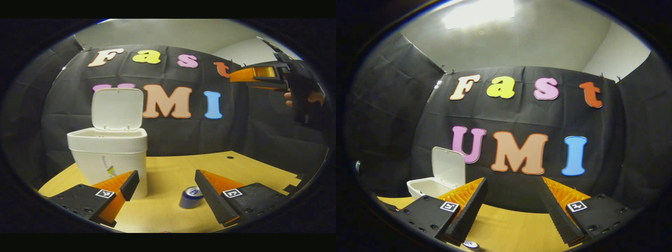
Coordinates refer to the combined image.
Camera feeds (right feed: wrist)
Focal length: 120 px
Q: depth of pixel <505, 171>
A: Relative to the camera, pixel <505, 171> sits at a depth of 681mm.
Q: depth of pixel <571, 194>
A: Relative to the camera, pixel <571, 194> sits at a depth of 80mm.
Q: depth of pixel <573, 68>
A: Relative to the camera, pixel <573, 68> sits at a depth of 2078mm.
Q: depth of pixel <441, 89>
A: Relative to the camera, pixel <441, 89> sits at a depth of 1124mm.
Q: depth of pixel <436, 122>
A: Relative to the camera, pixel <436, 122> sits at a depth of 947mm.
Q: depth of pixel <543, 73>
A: Relative to the camera, pixel <543, 73> sits at a depth of 923mm.
